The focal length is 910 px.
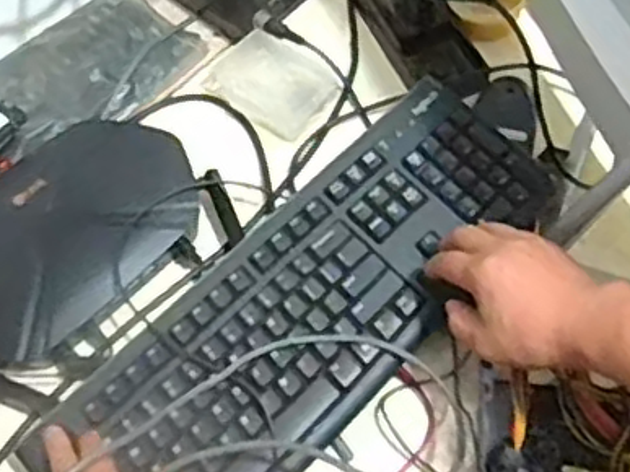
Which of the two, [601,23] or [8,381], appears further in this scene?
[8,381]

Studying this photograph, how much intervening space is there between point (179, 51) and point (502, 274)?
390 millimetres

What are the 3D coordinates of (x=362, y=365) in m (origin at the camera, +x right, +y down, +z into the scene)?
(0.034, 0.092, 0.685)

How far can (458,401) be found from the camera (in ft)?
2.27

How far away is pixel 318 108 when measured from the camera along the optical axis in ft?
2.69

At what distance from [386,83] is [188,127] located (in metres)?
0.19

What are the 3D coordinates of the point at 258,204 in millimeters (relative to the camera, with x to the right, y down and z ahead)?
(-49, -29, 786)

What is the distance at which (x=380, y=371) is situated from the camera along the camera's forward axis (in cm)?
68.5

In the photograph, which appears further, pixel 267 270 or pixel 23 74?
pixel 23 74

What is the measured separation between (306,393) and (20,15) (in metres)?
0.44

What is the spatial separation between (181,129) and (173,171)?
7.1 centimetres

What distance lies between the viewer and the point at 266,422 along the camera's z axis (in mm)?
664

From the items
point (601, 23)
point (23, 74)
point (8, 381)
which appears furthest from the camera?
point (23, 74)

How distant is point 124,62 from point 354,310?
0.32m

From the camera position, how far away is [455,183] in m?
0.74

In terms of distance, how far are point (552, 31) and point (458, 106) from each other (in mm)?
99

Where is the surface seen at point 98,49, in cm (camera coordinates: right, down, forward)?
(-20.3, -17.4, 83.1)

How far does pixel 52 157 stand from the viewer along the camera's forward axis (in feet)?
2.55

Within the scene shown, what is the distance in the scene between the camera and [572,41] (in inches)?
27.61

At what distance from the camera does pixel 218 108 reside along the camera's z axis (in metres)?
0.83

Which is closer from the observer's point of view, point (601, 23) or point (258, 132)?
point (601, 23)

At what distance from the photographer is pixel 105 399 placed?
0.68 metres

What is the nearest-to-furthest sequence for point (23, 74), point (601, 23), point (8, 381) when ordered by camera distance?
point (601, 23)
point (8, 381)
point (23, 74)
